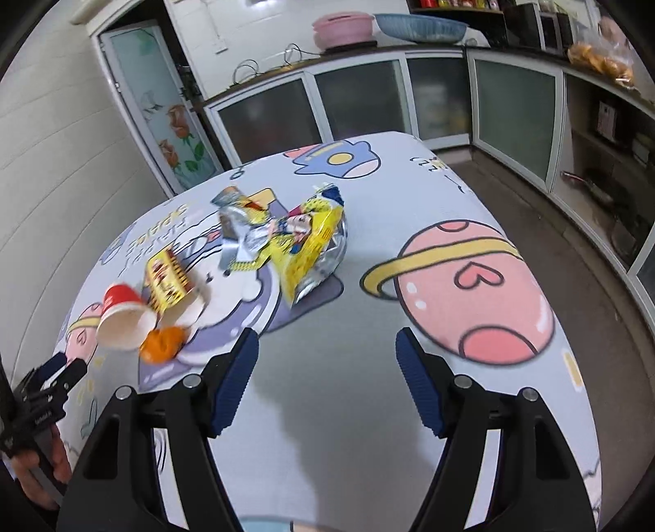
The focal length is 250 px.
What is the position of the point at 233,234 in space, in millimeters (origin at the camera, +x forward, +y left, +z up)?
(276, 111, 38)

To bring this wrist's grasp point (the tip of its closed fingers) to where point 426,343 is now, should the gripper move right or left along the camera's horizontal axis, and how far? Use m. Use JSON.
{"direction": "right", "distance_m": 0.070}

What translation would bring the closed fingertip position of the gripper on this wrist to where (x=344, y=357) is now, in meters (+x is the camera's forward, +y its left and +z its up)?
(0.049, -0.011, -0.030)

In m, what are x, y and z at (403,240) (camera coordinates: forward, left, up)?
(0.240, -0.074, 0.026)

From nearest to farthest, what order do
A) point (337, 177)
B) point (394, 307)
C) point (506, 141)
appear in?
point (394, 307) < point (337, 177) < point (506, 141)

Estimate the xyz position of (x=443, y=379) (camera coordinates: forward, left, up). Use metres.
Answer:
(0.075, -0.040, -0.039)

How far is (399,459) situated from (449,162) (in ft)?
5.170

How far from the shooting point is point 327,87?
3.156 ft

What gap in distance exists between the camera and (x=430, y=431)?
12.5 cm

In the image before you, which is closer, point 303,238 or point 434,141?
point 303,238

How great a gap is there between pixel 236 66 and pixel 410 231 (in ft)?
5.582

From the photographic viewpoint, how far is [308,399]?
16.2 cm

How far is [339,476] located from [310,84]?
4.143 feet

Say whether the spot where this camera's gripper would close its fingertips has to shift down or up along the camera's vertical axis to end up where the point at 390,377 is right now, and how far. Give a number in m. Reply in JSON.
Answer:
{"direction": "down", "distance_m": 0.040}

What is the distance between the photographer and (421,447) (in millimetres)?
119

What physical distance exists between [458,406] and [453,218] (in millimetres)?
222

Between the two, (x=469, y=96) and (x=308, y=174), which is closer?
(x=308, y=174)

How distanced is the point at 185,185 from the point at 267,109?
1.306 m

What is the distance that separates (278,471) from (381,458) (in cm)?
7.0

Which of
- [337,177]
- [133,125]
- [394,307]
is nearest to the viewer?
[394,307]

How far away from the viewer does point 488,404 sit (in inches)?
2.28

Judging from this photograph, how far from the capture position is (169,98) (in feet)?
5.001

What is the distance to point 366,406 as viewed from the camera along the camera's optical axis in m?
0.149

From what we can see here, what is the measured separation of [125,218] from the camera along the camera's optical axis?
1.236 meters

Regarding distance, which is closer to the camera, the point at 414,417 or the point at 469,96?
the point at 414,417

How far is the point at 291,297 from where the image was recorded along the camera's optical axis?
0.204 m

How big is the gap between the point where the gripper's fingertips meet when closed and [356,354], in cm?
5.9
